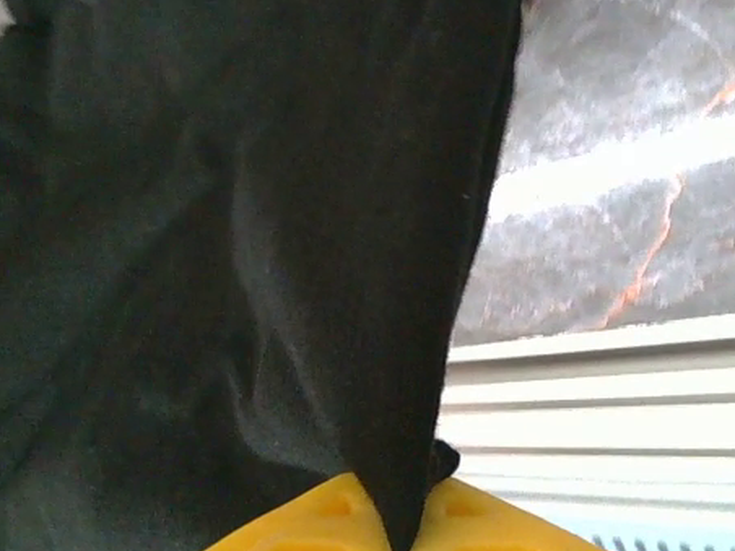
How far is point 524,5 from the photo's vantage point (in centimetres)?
18.9

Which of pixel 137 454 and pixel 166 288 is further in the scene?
pixel 166 288

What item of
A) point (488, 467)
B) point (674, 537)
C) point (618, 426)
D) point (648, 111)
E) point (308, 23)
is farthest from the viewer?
point (488, 467)

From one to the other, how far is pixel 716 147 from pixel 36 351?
247 millimetres

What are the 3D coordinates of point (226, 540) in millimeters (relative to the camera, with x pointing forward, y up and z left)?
(73, -30, 16)

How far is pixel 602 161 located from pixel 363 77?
0.08 meters

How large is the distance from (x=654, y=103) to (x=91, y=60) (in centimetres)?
22.2

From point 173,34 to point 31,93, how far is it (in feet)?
0.30

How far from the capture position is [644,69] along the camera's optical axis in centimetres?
18.2

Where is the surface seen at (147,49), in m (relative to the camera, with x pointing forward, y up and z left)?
(0.252, 0.089, 0.086)

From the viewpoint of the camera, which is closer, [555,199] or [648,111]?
[648,111]

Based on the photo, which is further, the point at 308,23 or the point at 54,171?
the point at 54,171

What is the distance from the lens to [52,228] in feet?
0.88

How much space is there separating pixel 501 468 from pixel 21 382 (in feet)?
0.72

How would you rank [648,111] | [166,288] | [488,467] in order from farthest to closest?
[488,467] → [166,288] → [648,111]

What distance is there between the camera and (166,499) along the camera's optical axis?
0.628 ft

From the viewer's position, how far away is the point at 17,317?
0.25m

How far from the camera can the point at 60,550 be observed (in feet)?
0.68

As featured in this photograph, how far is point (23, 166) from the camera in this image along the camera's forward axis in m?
0.29

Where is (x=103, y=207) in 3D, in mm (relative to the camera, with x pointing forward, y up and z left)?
(261, 28, 106)

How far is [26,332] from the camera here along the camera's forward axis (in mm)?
249

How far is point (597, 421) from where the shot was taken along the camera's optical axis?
27.4 cm

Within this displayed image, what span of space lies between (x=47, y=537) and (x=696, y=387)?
23.4cm
